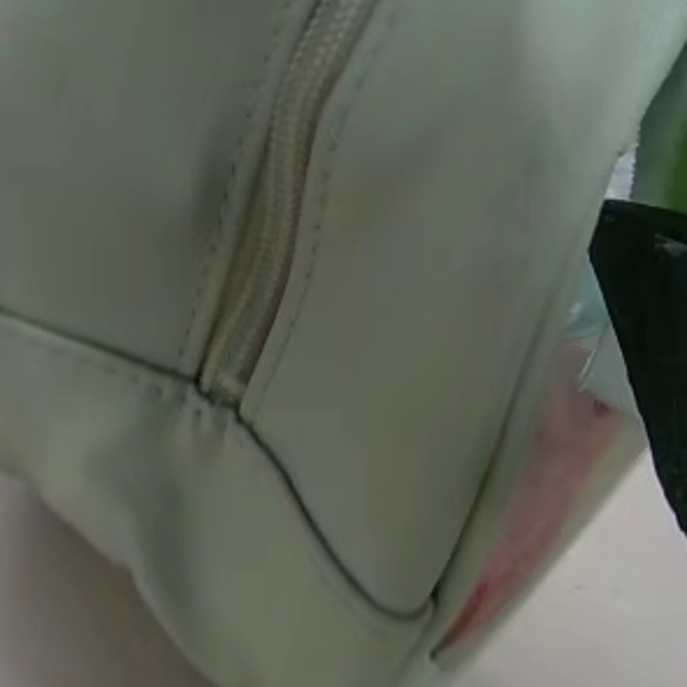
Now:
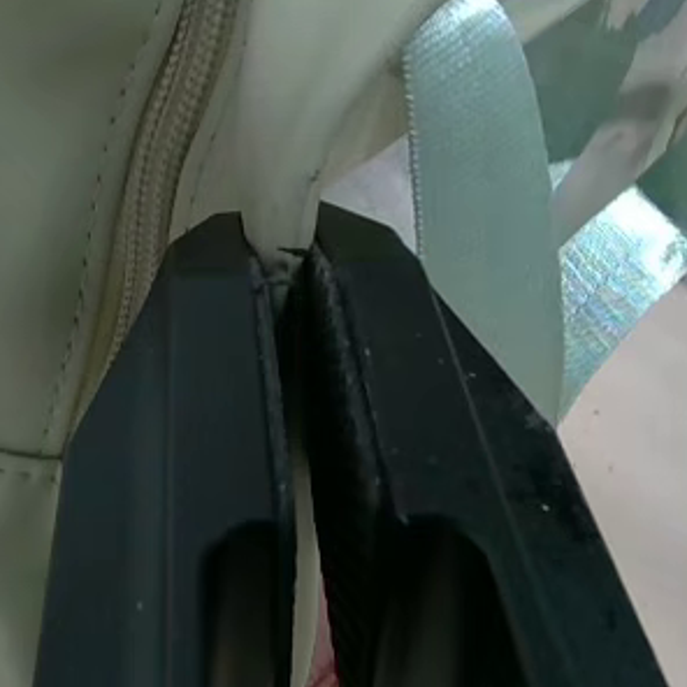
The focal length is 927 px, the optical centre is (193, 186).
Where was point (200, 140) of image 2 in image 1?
moved
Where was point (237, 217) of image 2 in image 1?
moved
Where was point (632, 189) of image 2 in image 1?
out of view
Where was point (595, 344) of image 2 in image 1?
out of view
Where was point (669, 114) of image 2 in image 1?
out of view
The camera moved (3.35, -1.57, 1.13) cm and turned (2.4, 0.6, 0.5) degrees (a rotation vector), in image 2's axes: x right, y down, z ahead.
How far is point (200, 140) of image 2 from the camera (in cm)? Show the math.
In image 1: it moved, so can't triangulate
Depth by eye ≈ 10.6 cm
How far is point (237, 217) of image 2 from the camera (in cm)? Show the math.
In image 1: it moved, so can't triangulate
Depth by eye ≈ 9.4 cm
